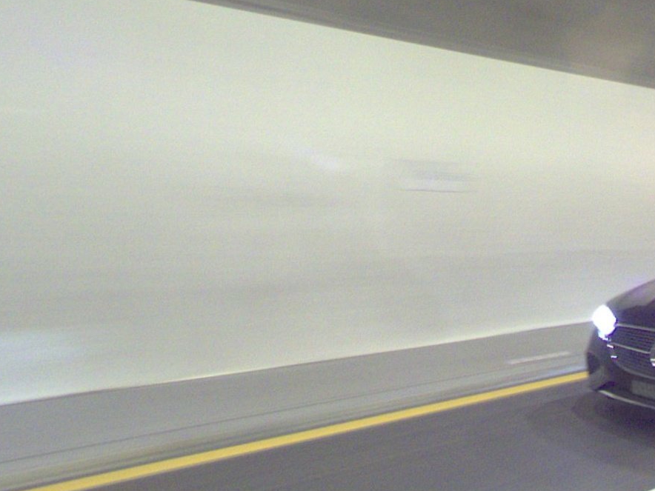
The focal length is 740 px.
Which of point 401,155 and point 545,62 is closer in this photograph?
point 401,155

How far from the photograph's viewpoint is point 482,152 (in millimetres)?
8068

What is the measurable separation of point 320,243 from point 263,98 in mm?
1368

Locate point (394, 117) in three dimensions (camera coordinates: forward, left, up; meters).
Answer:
(7.42, -0.68, 1.25)

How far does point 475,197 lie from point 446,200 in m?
0.45

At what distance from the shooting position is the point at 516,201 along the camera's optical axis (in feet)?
27.4

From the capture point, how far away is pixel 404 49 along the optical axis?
23.9ft

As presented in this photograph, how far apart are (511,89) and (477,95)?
1.66ft

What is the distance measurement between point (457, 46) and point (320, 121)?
69.6 inches

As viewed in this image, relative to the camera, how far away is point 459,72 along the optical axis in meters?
7.70

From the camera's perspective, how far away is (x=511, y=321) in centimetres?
798

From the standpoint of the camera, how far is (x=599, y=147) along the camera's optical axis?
9091mm

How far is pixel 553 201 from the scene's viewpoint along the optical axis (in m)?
8.68

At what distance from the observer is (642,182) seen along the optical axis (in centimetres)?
956

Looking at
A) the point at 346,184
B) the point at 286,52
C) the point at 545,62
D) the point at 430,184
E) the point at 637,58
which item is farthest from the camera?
the point at 637,58

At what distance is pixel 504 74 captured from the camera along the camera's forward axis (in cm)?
801

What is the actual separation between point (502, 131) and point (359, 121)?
1914 millimetres

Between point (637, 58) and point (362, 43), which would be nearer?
point (362, 43)

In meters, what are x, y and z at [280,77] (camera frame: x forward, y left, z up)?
(6.76, 0.40, 1.46)

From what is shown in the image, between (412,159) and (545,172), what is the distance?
2042 mm

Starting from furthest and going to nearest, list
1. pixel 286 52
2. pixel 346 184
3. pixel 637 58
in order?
pixel 637 58 → pixel 346 184 → pixel 286 52

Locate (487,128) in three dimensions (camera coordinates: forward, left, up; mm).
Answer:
(8074, -1793, 1269)
